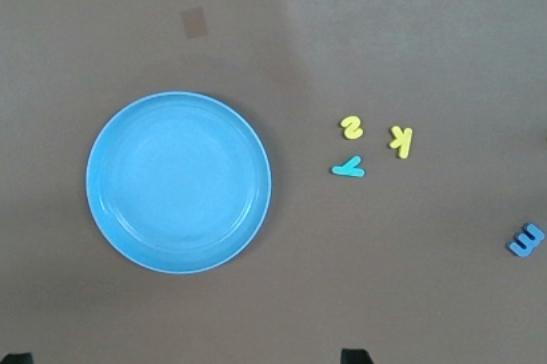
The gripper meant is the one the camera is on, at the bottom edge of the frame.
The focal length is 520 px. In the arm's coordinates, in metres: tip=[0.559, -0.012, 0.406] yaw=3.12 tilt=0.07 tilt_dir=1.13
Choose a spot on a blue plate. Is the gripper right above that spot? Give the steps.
Blue plate: at (179, 179)
Spot straight below the gripper: (223, 167)
Gap right in the image ≈ -0.050 m
Gap up in the image ≈ -0.012 m
Image right, in the arm's axes = (cos(yaw), sin(yaw)) = (cos(3.12), sin(3.12)) = (-1.000, 0.022)
Image up, in the arm's axes = (-sin(yaw), cos(yaw)) = (-0.022, -1.000)
Move = gap right × image right + gap up × image up = -0.050 × (-1.000, 0.022) + (-0.012) × (-0.022, -1.000) = (0.050, 0.011) m
Target = tip + move = (0.559, -0.012) + (0.050, 0.011) = (0.609, -0.001) m
Length of the move = √(0.050² + 0.011²) = 0.051 m
Lined up (within 0.02 m)? 0.051 ≥ 0.02, so no
